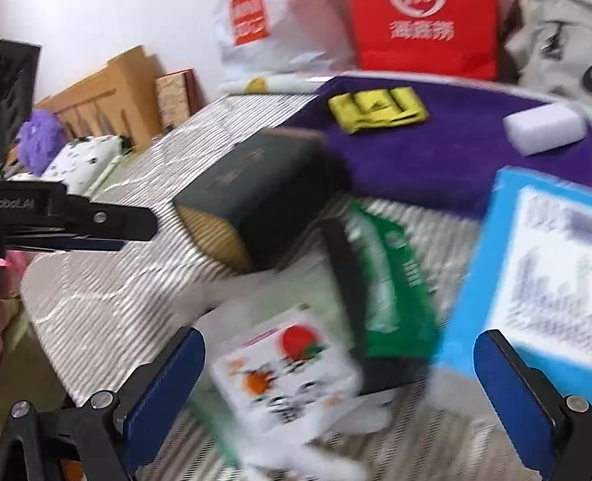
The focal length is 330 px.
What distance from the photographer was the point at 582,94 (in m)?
0.284

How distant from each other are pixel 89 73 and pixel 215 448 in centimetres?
152.1

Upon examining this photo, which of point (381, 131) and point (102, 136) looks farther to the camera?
point (102, 136)

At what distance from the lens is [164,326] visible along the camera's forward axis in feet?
0.797

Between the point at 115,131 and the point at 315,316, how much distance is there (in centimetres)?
131.2

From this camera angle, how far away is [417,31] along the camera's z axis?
15.90 inches

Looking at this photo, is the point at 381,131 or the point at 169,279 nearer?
the point at 169,279

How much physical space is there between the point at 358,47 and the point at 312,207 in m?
0.371

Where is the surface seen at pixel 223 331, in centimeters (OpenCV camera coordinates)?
(-4.6, 5.5, 19.7)

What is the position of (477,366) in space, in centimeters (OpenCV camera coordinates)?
(6.2, 4.5, 9.8)

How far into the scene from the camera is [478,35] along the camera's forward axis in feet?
1.173

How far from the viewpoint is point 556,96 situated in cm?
31.2

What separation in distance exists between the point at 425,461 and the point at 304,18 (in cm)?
56.1

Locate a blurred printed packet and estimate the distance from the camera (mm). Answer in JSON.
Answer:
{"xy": [285, 367], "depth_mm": 150}

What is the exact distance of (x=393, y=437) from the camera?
5.92 inches

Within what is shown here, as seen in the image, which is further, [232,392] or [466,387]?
[232,392]

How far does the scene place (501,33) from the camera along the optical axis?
1.195 feet

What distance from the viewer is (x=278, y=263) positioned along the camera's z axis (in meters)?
0.260
